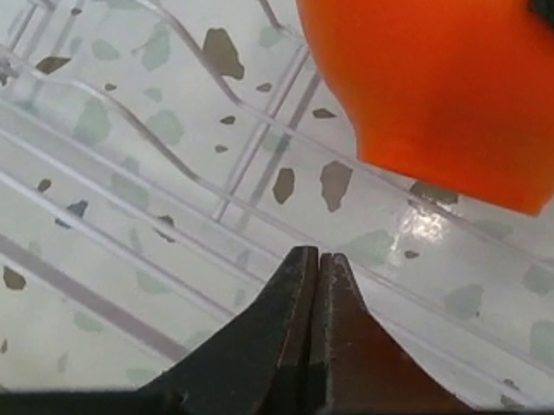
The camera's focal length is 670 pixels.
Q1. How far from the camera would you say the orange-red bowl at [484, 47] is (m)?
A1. 0.12 m

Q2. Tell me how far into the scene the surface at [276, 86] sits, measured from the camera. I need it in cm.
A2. 27 cm

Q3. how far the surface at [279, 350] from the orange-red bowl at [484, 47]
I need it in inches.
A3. 3 in

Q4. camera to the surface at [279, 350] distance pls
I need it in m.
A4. 0.09 m

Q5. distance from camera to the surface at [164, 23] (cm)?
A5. 28 cm

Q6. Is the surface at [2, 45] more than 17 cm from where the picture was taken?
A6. yes

